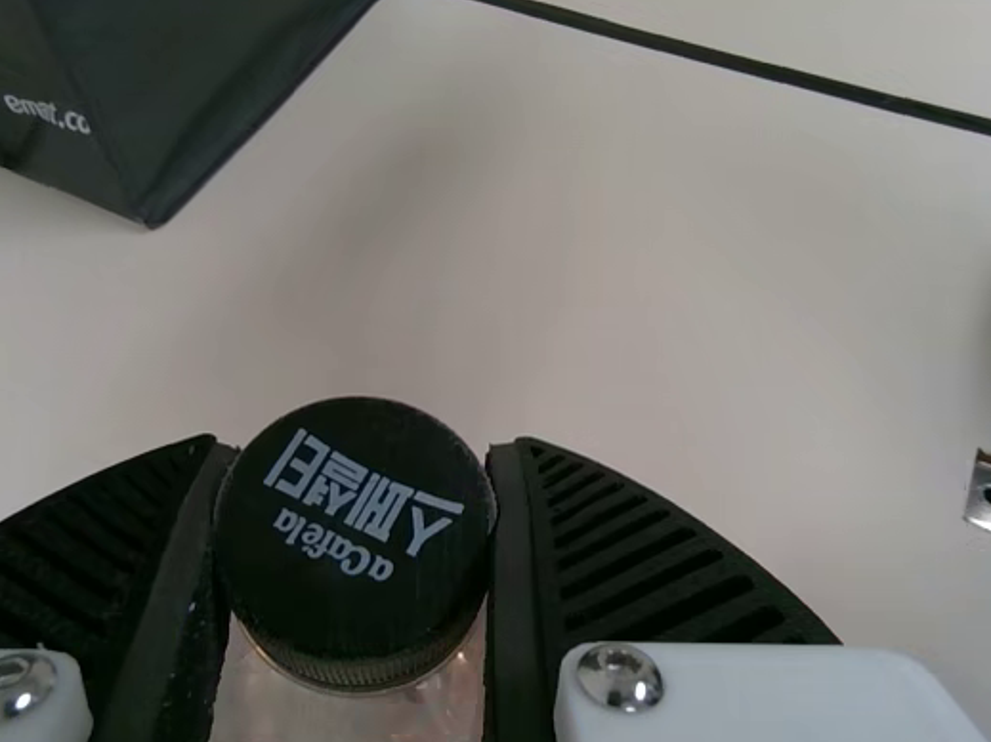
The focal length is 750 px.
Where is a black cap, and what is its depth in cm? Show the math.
Position in the image: (354, 517)
Endpoints: (332, 684), (371, 399)
Size in pixels = √((371 − 332)² + (684 − 399)²) = 288 px
Physical size ≈ 4.0 cm
Depth = focal length × physical size ÷ size in pixels = 750 × 4.0 ÷ 288 = 10.4 cm
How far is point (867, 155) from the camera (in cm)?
42.6
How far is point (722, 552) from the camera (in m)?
0.092
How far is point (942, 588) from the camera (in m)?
0.297
